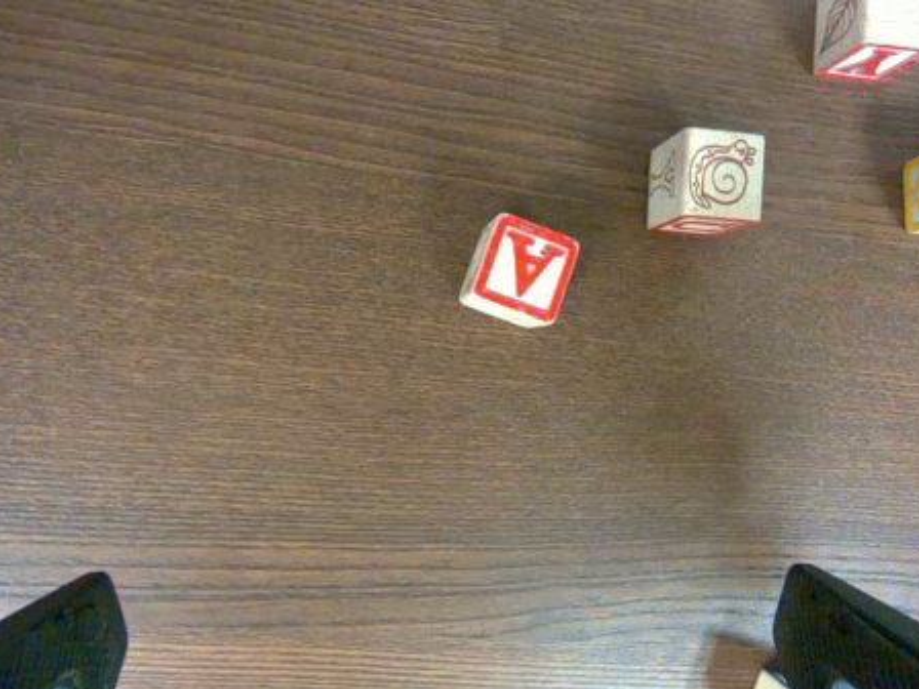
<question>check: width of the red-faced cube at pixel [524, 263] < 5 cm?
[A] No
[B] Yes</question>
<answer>B</answer>
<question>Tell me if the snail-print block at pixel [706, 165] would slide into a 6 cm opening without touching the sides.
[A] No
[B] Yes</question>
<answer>B</answer>
